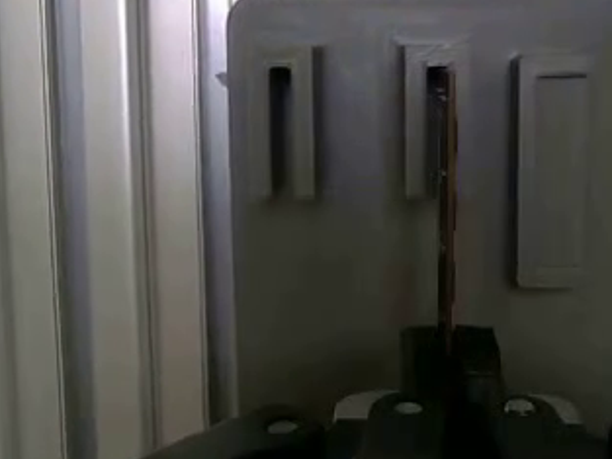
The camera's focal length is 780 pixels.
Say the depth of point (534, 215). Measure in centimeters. 18.9 centimeters
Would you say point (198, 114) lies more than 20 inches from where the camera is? no
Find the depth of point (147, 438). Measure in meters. 0.228 meters
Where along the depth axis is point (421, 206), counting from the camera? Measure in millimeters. 195 millimeters
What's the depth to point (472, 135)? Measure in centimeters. 18.8 centimeters
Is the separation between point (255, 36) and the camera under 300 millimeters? yes
